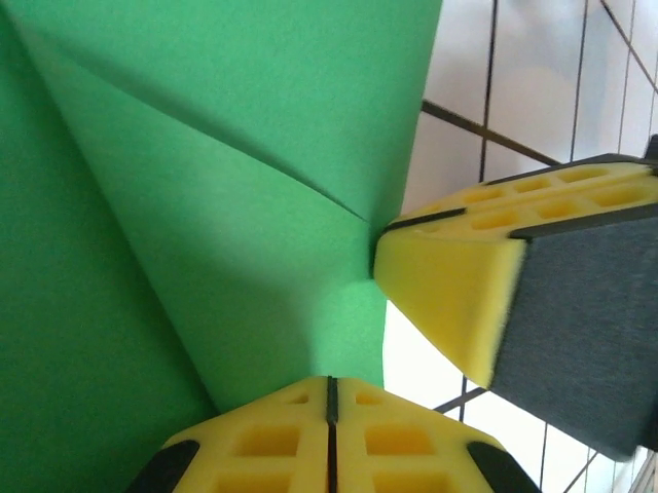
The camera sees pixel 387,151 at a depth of 110 millimetres.
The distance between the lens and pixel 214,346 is 78 millimetres.
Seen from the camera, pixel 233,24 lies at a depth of 77 millimetres.
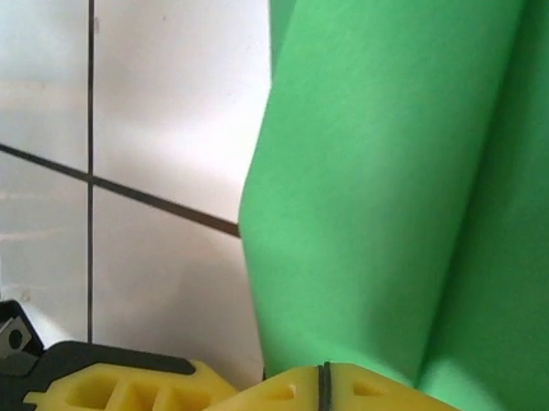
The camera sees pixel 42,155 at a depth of 224 millimetres.
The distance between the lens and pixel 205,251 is 152 millimetres.
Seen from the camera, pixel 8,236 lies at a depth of 263 millimetres.
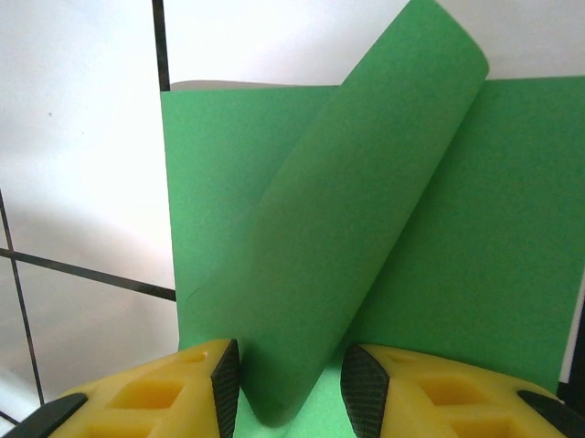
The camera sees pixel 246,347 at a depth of 87 millimetres.
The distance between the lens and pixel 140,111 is 98 millimetres.
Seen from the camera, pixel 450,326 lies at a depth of 73 millimetres.
